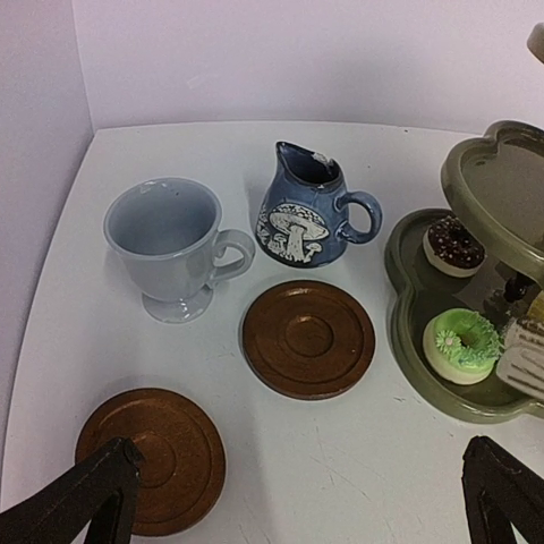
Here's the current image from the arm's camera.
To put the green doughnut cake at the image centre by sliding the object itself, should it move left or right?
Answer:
Left
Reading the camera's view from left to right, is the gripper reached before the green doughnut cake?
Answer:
Yes
